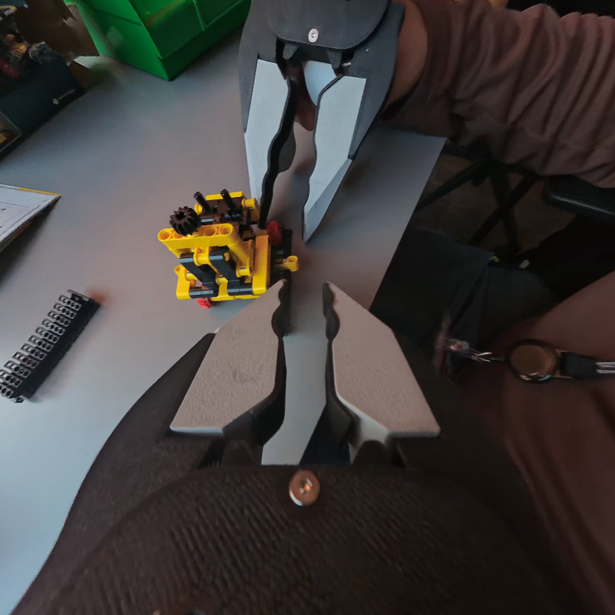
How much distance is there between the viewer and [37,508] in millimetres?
151

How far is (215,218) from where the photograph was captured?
142 millimetres

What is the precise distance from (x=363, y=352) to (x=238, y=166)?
22.7 cm

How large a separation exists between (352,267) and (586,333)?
0.180 meters

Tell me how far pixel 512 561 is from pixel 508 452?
0.634 feet

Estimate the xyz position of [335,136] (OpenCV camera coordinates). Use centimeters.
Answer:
(1.8, -10.7, 16.2)

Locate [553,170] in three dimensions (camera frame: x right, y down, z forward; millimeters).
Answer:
(250, -139, 262)

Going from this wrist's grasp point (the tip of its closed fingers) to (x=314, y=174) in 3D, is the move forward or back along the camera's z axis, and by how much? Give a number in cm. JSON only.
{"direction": "forward", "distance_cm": 2.0}

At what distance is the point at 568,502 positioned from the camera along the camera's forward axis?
15.3 centimetres

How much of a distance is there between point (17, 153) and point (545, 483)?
0.532 m

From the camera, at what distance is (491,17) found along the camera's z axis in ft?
0.635

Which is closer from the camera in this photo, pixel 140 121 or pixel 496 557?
pixel 496 557

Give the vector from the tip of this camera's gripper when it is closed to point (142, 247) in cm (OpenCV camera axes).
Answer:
(-13.6, -3.5, 6.1)

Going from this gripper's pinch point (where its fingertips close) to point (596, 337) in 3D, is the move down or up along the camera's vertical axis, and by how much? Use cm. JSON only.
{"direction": "down", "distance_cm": 3.6}

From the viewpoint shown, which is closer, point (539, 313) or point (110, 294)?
point (110, 294)

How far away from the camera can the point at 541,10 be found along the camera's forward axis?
0.194 m

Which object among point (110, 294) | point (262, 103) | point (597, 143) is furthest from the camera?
point (597, 143)

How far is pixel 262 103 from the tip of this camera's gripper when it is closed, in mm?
122

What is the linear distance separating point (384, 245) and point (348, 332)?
0.418ft

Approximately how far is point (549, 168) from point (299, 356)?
12.47 inches

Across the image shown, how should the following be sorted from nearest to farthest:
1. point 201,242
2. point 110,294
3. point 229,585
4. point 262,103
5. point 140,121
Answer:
point 229,585 → point 201,242 → point 262,103 → point 110,294 → point 140,121

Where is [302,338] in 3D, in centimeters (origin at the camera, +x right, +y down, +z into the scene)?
(-0.3, 2.1, 17.8)

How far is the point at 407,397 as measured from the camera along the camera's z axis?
71 mm

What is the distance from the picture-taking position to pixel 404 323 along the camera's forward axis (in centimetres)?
31.6

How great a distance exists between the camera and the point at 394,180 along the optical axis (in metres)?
0.222

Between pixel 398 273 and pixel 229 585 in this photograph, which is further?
pixel 398 273

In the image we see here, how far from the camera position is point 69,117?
28.1 centimetres
